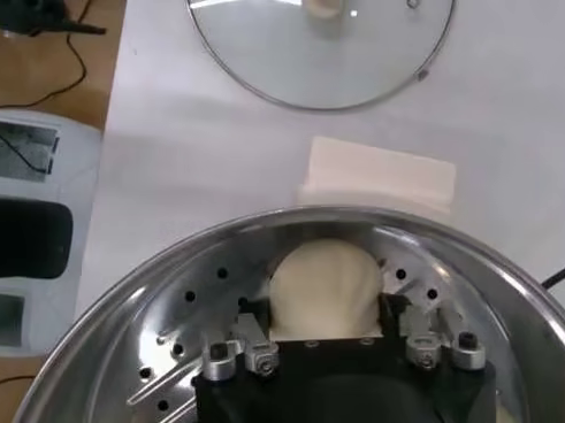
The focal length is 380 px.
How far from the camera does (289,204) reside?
0.38 metres

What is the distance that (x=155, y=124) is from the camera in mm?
390

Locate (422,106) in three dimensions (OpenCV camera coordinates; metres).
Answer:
(0.145, -0.108, 0.384)

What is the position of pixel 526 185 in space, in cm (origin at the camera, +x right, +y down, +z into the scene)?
(25.9, -2.8, 38.5)

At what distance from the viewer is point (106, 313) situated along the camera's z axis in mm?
233

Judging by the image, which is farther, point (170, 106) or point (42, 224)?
point (42, 224)

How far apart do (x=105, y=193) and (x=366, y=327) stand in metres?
0.30

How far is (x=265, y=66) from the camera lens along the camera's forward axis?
0.39 m

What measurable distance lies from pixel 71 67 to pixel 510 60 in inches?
45.54

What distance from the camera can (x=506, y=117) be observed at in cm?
38.5

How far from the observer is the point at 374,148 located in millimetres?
383

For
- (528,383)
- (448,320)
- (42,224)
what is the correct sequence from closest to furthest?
(448,320)
(528,383)
(42,224)

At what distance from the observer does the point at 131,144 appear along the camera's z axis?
15.36 inches

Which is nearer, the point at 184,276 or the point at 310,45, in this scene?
the point at 184,276

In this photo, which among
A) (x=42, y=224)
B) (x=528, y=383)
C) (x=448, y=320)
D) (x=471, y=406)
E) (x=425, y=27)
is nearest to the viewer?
(x=471, y=406)

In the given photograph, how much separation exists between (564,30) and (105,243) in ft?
1.72

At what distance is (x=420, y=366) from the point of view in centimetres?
14.2

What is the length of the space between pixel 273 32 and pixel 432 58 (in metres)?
0.16

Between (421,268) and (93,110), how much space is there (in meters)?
1.13

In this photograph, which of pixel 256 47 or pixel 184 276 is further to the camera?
pixel 256 47

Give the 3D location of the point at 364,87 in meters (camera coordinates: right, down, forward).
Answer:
(0.083, -0.125, 0.382)

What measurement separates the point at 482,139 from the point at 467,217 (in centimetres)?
8.4

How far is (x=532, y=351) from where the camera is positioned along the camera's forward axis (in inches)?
8.74
